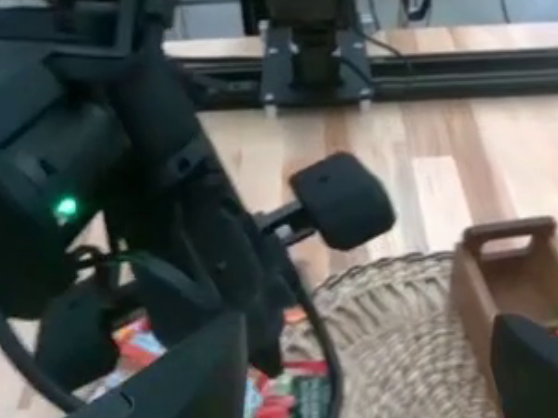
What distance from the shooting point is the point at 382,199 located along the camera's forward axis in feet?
0.956

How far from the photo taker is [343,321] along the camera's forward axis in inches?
18.14

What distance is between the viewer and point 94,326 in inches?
11.41

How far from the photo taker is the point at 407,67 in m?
0.703

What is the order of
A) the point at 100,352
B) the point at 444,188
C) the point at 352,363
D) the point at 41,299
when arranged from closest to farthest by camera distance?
the point at 41,299 < the point at 100,352 < the point at 352,363 < the point at 444,188

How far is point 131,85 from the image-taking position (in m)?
0.235

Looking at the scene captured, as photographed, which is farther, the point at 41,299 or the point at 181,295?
the point at 181,295

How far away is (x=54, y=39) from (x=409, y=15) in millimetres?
1551

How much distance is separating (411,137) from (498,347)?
551mm

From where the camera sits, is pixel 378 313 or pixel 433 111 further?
pixel 433 111

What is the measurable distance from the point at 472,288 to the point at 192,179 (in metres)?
0.243

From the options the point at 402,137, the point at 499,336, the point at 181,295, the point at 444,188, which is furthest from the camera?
the point at 402,137

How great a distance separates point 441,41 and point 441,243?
35.5 centimetres

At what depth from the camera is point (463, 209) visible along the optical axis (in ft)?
1.786

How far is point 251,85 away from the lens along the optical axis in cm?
69.2

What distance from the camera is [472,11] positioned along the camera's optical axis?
2670mm

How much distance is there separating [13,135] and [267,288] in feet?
0.364

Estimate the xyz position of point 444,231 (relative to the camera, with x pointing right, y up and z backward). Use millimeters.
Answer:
(149, -20, -527)

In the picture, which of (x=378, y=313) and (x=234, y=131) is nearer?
(x=378, y=313)

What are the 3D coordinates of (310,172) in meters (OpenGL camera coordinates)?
(0.017, 0.019, -0.319)

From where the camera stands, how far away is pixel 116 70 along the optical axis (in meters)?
0.207

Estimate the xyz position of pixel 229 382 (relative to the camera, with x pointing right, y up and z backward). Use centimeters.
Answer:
(-0.7, -2.6, -9.0)

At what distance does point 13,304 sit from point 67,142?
0.058 metres
